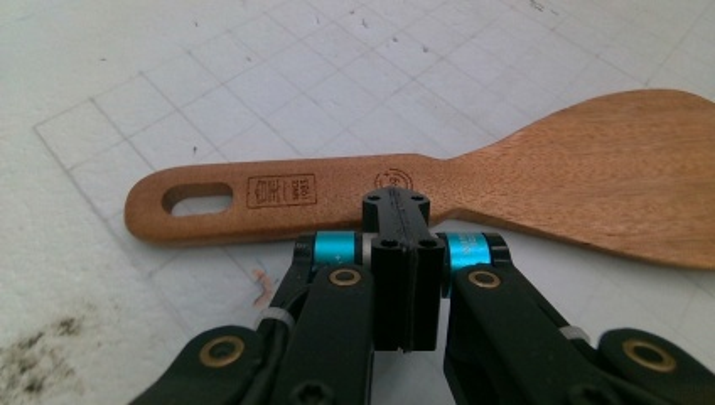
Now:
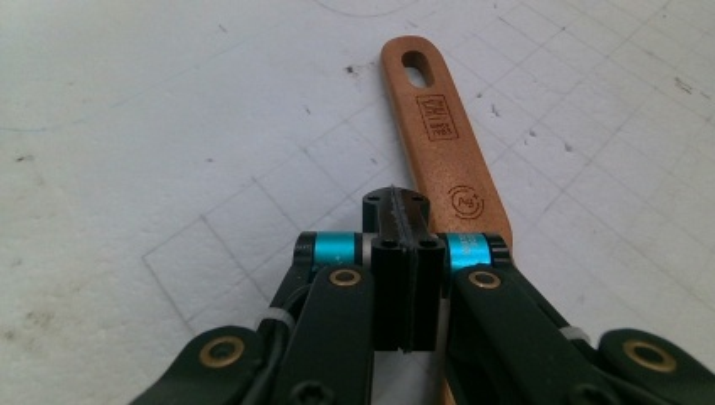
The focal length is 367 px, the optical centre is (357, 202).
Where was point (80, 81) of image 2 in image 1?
out of view
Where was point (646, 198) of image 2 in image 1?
[487, 84]
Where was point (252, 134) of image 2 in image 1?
[143, 41]
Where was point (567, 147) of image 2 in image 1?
[424, 49]
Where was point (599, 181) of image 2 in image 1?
[447, 72]
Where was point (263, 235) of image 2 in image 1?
[143, 111]
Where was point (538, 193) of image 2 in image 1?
[391, 81]
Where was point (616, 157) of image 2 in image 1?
[466, 56]
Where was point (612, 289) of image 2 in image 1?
[444, 147]
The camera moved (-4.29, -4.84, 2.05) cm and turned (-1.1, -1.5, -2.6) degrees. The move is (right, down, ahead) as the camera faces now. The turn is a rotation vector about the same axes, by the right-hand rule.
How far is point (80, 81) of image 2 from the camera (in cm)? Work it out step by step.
In image 1: out of view, so can't triangulate
Depth by eye: about 13.2 cm
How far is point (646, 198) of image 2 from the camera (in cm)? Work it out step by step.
In image 1: (487, 84)
Lens distortion: small
Corrected for the turn = (487, 84) rotated by (1.1, 1.5, 2.6) degrees = (504, 81)
Shift in x = 504 - 646 = -142 px
Pixels from centre = 504 - 357 = 147 px
Depth = (focal length * move right - pixels from centre * move ahead) / shift = (367 * (-4.29) - 147 * 2.05) / (-142) = (-1574.43 - 301.35) / (-142) = -1875.78 / (-142) = 13.2 cm
